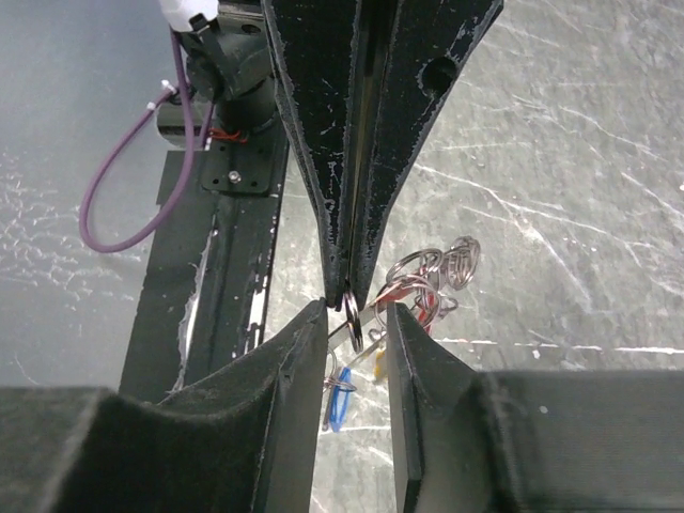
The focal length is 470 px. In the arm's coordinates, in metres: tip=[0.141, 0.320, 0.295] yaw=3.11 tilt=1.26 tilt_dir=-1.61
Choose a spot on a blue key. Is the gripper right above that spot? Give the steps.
Blue key: at (340, 395)
Spot straight below the gripper: (358, 312)
Error right in the picture ≈ -0.019 m
Error up in the picture ≈ 0.002 m
Picture right, in the arm's axes = (cos(yaw), sin(yaw)) = (cos(3.11), sin(3.11)) = (-1.000, 0.032)
Picture up, in the arm's axes = (-sin(yaw), cos(yaw)) = (-0.032, -1.000)
Move = error right × picture right + error up × picture up = -0.019 × (-1.000, 0.032) + 0.002 × (-0.032, -1.000) = (0.019, -0.003) m
Goal = tip + move = (0.141, 0.320) + (0.019, -0.003) = (0.160, 0.317) m
Distance to move = √(0.019² + (-0.003)²) = 0.019 m
Lined up (within 0.02 m)? 0.019 < 0.02, so yes
